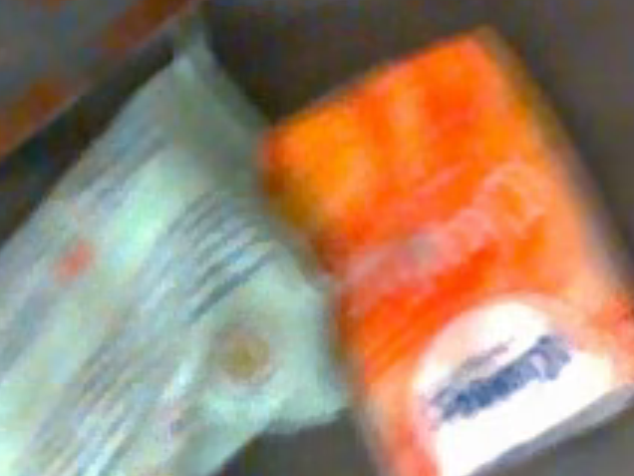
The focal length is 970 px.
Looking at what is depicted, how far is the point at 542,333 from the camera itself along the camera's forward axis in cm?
17.0

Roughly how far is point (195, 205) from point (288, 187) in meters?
0.02

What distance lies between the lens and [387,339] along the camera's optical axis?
178 millimetres

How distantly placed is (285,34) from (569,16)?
0.188ft

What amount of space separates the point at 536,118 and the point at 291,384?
66 mm

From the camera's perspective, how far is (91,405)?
18.5 cm

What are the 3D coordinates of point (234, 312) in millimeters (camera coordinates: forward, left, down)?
(172, 13, 13)

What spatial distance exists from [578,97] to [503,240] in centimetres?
4.0

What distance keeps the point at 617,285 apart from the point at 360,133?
2.15 inches

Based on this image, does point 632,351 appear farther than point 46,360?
No

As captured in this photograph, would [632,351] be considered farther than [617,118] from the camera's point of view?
No

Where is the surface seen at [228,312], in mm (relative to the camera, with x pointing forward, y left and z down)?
(172, 14, 13)

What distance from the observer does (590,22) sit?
0.19 meters

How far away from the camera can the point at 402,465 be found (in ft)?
0.59

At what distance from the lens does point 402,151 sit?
0.18m

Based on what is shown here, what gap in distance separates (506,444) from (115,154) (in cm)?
8.8

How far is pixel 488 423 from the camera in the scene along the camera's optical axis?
0.568ft

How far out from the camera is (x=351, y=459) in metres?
0.20

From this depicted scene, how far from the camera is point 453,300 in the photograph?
0.574 ft

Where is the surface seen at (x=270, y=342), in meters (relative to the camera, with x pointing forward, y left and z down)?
(0.171, 0.007, 0.018)
